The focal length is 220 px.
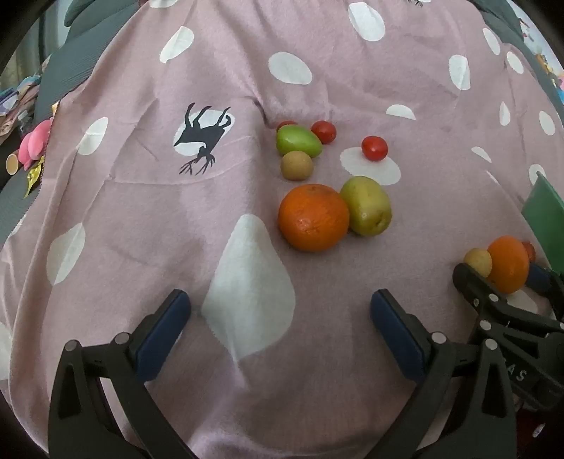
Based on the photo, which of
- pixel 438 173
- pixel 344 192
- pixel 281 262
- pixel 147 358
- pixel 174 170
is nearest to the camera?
pixel 147 358

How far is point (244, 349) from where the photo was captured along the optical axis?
0.071 meters

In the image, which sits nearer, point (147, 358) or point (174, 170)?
point (147, 358)

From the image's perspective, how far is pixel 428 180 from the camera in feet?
0.641

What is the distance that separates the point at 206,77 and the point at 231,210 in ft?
0.715

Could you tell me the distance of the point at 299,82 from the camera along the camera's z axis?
24.4 cm

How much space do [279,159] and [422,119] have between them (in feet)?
0.965

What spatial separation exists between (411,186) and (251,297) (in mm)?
189

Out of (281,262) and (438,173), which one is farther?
(438,173)

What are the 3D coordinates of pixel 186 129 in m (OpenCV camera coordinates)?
(-0.106, -0.112, 0.204)

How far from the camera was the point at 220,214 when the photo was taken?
0.128 meters

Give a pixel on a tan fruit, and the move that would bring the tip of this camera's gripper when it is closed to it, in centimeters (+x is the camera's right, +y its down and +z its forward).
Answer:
(297,165), offset (1.2, -8.6, 3.2)

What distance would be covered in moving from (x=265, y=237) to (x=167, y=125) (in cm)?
20.1

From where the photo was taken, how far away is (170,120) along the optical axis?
20.5cm

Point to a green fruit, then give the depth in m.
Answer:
(298, 141), 0.182 m

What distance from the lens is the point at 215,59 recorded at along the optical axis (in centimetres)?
21.2

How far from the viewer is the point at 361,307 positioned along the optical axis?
0.108 metres

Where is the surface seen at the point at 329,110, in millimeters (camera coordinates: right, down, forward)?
(56, -145, 227)

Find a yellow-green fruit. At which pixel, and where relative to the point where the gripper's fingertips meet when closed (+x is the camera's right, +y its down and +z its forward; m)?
[366,206], offset (0.051, -0.050, -0.006)

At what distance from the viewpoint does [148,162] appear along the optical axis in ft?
0.601

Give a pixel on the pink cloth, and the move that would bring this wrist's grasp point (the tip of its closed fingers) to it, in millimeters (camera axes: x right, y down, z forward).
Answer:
(140, 230), offset (-106, -36, 8)
